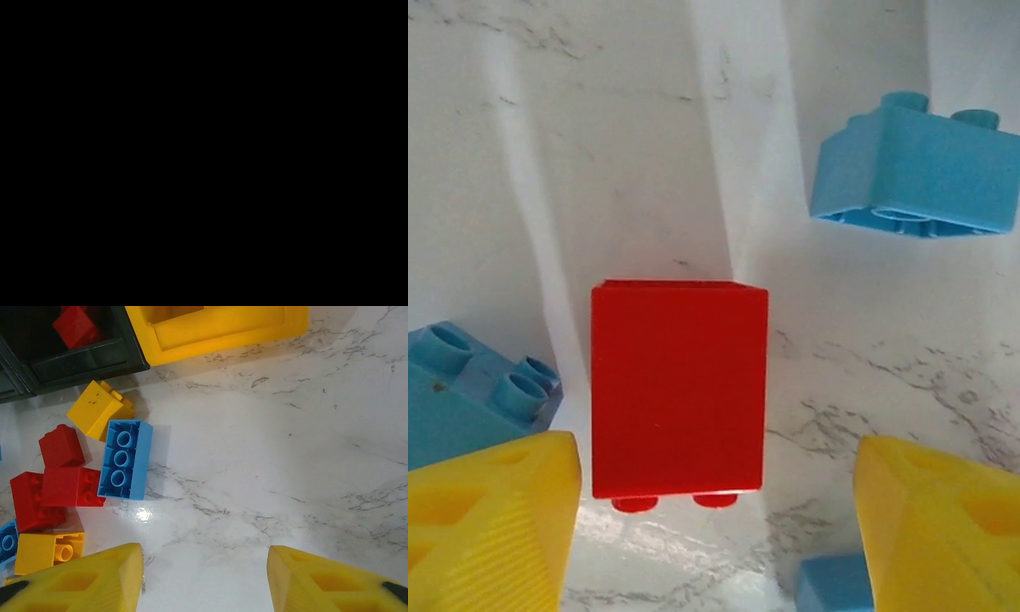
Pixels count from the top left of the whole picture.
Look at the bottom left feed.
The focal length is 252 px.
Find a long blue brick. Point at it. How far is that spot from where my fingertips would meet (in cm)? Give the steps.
Where the fingertips would meet: pixel (205, 558), depth ≈ 9.3 cm
Long blue brick: pixel (124, 459), depth ≈ 20.8 cm
Ahead = object depth - fingertip depth = 20.8 - 9.3 = 11.5 cm
Right of the fingertips ≈ -6.6 cm
Down from the fingertips ≈ -3.7 cm
Distance = √(ahead² + right² + down²) = √(11.5² + (-6.6)² + (-3.7)²) = 13.8 cm
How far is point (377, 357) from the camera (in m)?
0.177
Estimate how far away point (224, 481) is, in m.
0.194
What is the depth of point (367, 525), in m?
0.161
